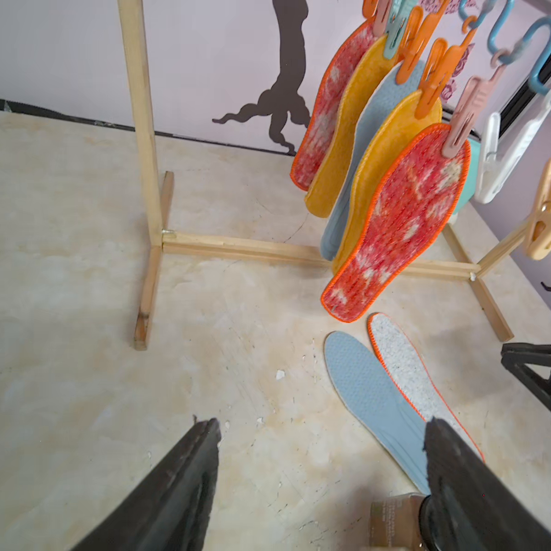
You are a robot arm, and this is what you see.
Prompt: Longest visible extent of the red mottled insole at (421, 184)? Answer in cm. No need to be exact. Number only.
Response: 20

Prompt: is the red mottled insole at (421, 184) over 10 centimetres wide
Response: No

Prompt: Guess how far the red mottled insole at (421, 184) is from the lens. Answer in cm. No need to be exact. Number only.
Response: 28

